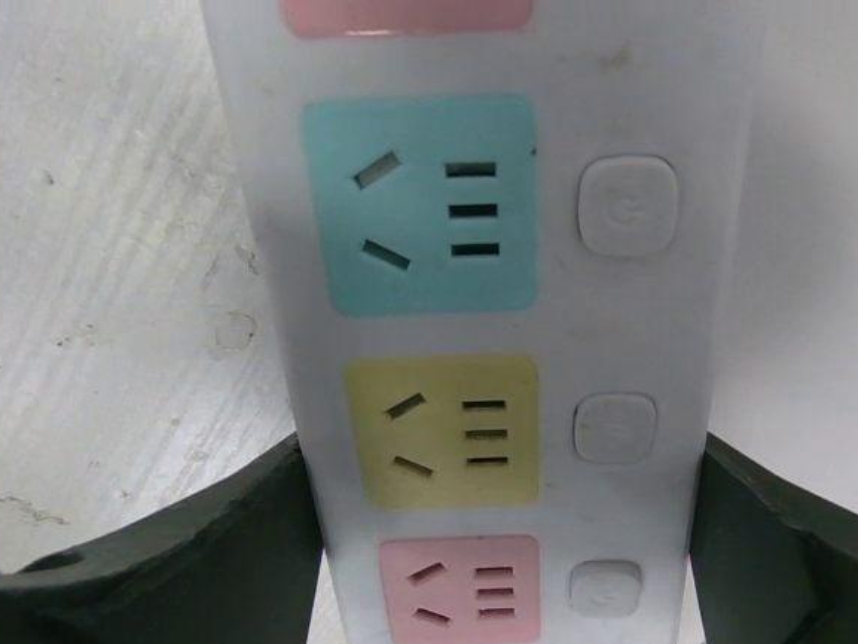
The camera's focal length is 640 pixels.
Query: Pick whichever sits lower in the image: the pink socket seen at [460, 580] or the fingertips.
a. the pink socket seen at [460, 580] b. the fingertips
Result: a
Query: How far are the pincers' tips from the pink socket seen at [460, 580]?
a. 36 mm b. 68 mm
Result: a
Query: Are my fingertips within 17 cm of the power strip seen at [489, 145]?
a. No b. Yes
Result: b
